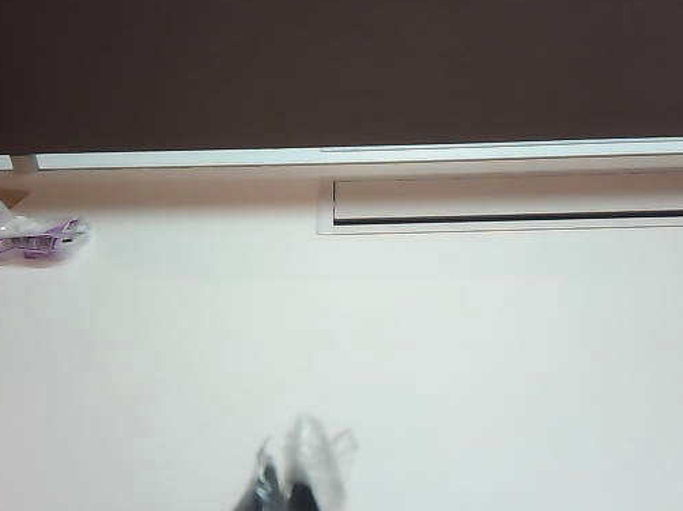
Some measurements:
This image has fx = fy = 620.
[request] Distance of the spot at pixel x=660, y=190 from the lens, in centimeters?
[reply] roughly 54.9 centimeters
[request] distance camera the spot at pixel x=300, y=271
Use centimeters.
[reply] roughly 45.1 centimeters
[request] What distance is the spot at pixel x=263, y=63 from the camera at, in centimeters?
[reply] roughly 54.5 centimeters
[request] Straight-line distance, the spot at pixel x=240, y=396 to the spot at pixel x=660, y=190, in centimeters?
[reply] roughly 42.0 centimeters
